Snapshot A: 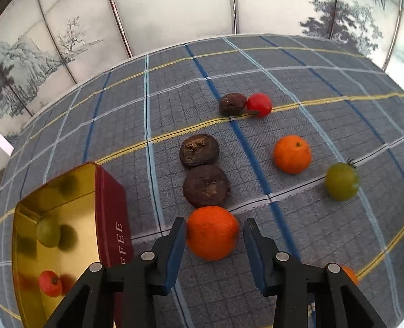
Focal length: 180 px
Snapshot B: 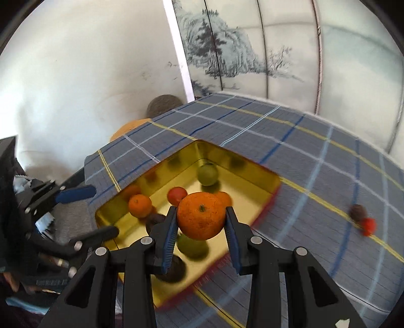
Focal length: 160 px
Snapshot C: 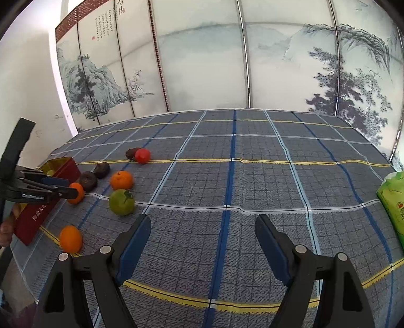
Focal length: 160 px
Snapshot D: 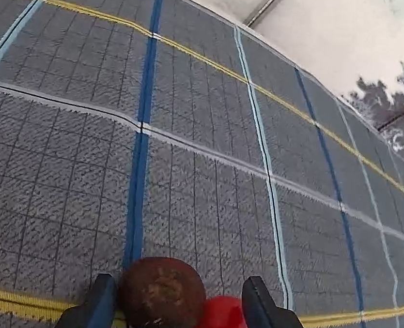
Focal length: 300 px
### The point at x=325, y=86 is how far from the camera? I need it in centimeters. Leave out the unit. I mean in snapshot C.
55.1

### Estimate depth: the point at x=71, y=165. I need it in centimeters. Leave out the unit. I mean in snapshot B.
128.6

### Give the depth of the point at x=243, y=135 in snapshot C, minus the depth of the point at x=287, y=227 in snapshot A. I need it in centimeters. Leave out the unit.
22.6

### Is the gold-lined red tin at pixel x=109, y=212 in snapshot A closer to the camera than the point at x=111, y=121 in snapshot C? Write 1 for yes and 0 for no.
1

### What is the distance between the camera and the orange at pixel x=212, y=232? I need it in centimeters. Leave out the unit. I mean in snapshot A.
11.1

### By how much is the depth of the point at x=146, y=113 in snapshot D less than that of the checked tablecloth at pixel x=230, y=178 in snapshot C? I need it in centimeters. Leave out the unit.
5.7

